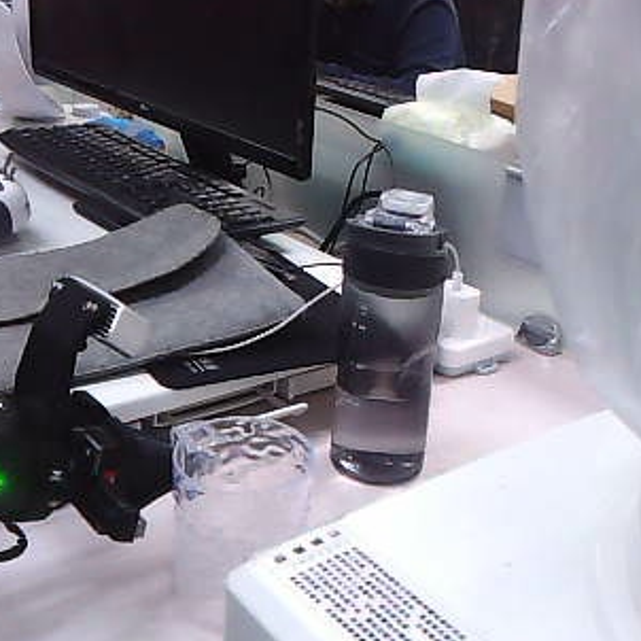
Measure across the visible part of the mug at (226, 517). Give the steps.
True span ≈ 7.0 cm
Edge pixels: (177, 517), (306, 517)
Span in pixels = 306 - 177 = 129 px
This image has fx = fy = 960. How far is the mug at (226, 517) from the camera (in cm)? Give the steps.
Distance = focal length * true span / span in pixels = 960 * 7.0 / 129 = 52.1 cm
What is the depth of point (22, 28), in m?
1.277
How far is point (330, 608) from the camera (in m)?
0.252
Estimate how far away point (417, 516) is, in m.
0.290
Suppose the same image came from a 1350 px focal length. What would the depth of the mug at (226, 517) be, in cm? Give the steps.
Distance = focal length * true span / span in pixels = 1350 * 7.0 / 129 = 73.3 cm
